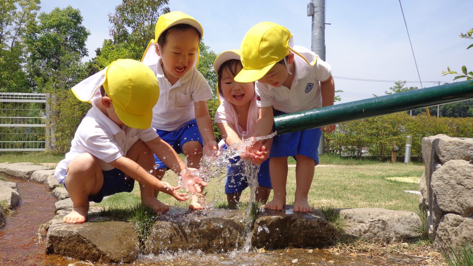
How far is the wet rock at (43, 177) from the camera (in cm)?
537.5
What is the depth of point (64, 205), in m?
3.316
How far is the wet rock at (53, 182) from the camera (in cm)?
473.0
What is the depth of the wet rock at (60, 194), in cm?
410.9
